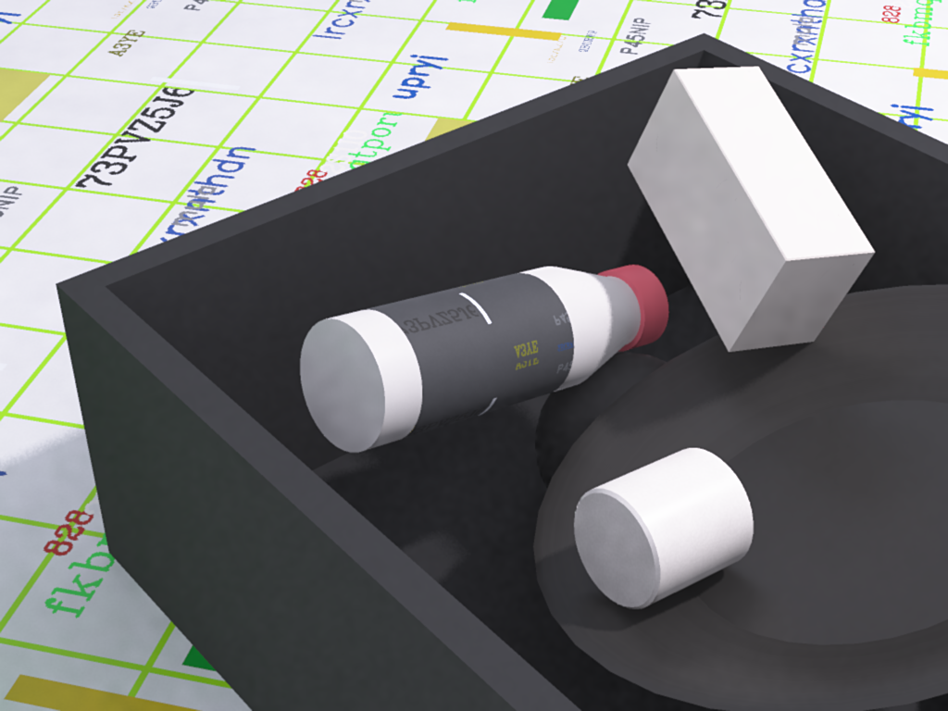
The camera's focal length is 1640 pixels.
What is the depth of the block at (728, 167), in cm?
57.0
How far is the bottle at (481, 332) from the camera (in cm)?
54.2
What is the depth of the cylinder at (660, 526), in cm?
49.1
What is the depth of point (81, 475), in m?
0.648
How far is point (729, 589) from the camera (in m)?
0.497
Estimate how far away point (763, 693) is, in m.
0.437
